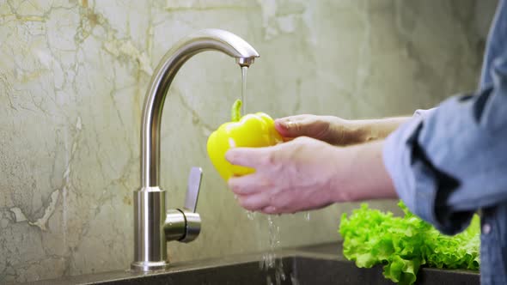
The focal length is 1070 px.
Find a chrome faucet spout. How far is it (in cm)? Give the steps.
Position in the image: (151, 118)
Opposite edges: (144, 269), (201, 31)
Size in the image = √((201 − 144)² + (269 − 31)²) = 245 px
Real size ≈ 30.8 cm
Depth = focal length × real size ÷ size in the image = 1070 × 30.8 ÷ 245 = 134.5 cm
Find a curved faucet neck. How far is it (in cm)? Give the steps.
Position in the image: (165, 82)
Opposite edges: (141, 182), (216, 29)
Size in the image = √((216 − 141)² + (182 − 29)²) = 170 px
Real size ≈ 21.3 cm
Depth = focal length × real size ÷ size in the image = 1070 × 21.3 ÷ 170 = 134.1 cm
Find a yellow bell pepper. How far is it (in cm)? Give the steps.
Position in the image: (241, 137)
Opposite edges: (213, 163), (269, 116)
Size in the image = √((269 − 213)² + (163 − 116)²) = 73 px
Real size ≈ 7.8 cm
Depth = focal length × real size ÷ size in the image = 1070 × 7.8 ÷ 73 = 114.3 cm
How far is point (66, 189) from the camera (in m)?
1.372
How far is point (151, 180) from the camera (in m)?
1.352
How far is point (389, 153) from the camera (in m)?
0.971
